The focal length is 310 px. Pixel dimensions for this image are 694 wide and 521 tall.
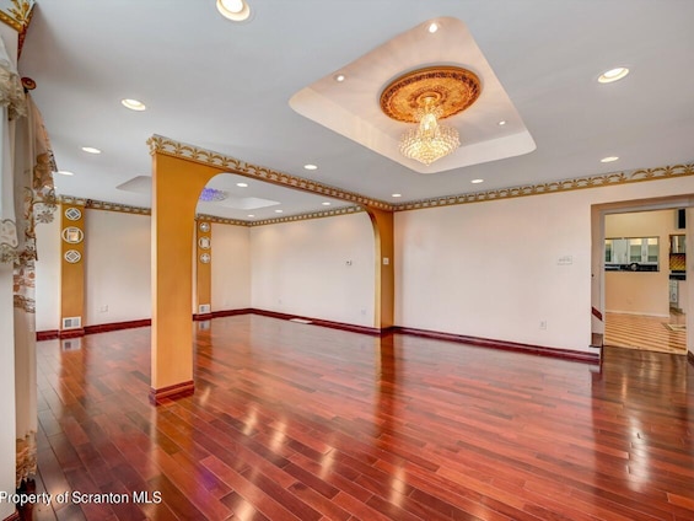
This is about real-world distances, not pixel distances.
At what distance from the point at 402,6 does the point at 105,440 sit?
3479 millimetres

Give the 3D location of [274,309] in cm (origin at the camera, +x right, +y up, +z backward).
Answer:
(-197, -131, -833)

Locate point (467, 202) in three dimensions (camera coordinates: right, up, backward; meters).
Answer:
(2.17, 1.05, -5.64)

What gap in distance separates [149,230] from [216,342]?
3.40 meters

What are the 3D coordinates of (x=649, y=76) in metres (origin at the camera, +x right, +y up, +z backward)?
(2.01, 1.22, -2.10)

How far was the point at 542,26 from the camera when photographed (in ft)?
5.35

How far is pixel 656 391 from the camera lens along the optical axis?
3421 mm

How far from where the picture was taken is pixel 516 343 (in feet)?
16.8

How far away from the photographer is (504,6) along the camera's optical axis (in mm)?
1498

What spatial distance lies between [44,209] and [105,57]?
1046 mm

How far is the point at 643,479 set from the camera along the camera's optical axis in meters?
1.99

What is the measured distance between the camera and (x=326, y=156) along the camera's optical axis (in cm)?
357

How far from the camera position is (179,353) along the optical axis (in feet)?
10.6

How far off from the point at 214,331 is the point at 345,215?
372 centimetres

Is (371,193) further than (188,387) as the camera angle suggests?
Yes

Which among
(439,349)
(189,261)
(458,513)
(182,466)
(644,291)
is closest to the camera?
(458,513)

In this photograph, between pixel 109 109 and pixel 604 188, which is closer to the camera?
pixel 109 109

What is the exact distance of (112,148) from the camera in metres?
3.36

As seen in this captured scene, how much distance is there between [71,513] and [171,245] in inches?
84.5

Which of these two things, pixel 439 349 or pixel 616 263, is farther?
pixel 616 263

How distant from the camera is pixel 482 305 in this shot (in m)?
5.46

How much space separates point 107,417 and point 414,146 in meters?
3.68

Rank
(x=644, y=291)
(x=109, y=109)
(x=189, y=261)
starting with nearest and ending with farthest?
1. (x=109, y=109)
2. (x=189, y=261)
3. (x=644, y=291)
